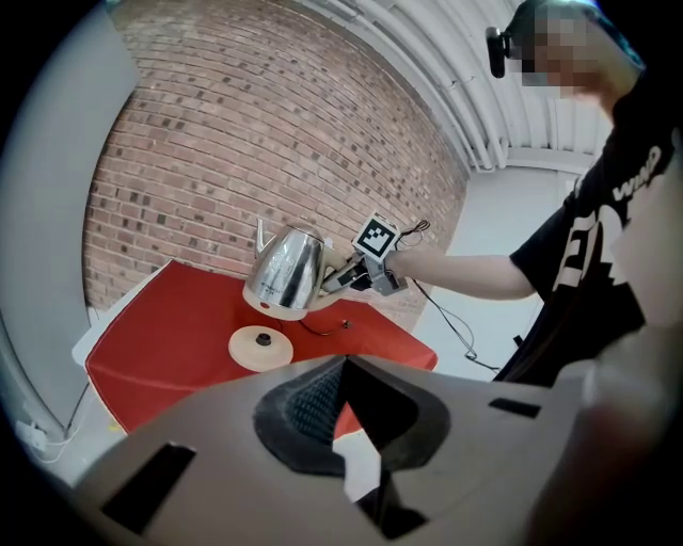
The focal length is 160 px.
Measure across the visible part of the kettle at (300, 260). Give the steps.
True size ≈ 19.9 cm
Opposite edges: (287, 320), (308, 225)
Size in the image = sqrt((308 - 287)^2 + (320 - 225)^2) = 97 px
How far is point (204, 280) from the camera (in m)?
0.54
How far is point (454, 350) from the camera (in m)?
1.40
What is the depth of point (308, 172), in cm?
73.5
